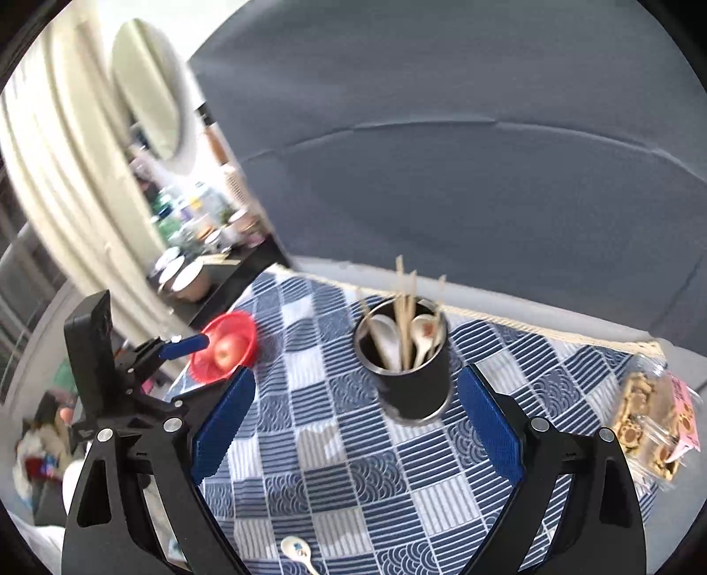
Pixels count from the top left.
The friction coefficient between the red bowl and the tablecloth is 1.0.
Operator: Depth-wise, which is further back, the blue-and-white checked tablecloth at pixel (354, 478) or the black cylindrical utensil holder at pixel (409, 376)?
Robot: blue-and-white checked tablecloth
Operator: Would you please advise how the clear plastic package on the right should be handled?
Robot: Please grip it gently by its sides, so that the plastic isn't crushed and the food inside isn't broken.
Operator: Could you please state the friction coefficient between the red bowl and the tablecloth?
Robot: The friction coefficient between the red bowl and the tablecloth is 1.0.
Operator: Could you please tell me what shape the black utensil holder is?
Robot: Cylindrical, with an open top
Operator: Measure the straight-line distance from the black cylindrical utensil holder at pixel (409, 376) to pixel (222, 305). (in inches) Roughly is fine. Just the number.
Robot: 22
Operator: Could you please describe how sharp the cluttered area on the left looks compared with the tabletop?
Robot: The cluttered area on the left looks soft and blurry, while the tabletop looks clearer.
